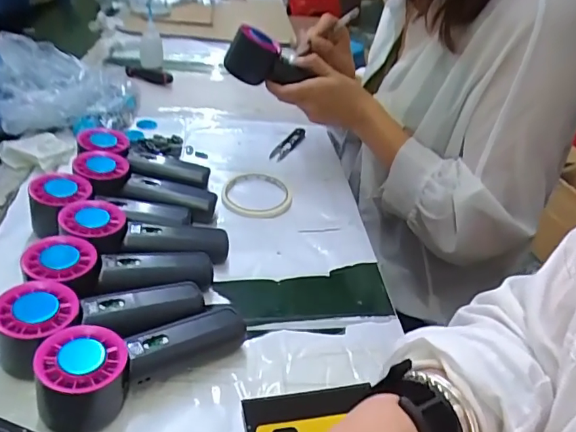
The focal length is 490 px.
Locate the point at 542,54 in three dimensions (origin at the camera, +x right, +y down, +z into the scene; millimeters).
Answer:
(244, -155, 468)

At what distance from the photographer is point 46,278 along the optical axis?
1.258 ft

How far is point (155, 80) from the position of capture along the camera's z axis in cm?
83.5

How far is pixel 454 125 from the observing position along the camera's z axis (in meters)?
0.563

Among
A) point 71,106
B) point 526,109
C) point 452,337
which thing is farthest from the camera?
point 71,106

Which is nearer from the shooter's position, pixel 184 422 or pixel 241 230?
pixel 184 422

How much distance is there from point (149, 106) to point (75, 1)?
0.641 metres

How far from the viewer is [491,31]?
506mm

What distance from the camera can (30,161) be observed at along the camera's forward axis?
60.2 centimetres

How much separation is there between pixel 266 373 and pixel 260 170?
0.316 metres

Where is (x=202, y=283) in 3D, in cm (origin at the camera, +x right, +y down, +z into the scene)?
(-8.1, 6.4, 46.3)

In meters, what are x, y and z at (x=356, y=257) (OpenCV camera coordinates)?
(0.075, 0.046, 0.534)

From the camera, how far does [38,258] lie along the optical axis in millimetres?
395

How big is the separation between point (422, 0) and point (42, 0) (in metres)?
1.023

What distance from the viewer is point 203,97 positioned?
859mm

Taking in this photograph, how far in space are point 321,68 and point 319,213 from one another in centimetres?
17.7

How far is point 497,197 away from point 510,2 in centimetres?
19.9

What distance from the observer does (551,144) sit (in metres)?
0.507

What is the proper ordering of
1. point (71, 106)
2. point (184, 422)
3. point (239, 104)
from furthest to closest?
point (239, 104) > point (71, 106) > point (184, 422)

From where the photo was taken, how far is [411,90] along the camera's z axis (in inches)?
23.78

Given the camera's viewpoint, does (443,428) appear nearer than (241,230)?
Yes

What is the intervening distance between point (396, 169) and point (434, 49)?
145 millimetres

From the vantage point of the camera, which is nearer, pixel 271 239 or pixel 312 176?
pixel 271 239
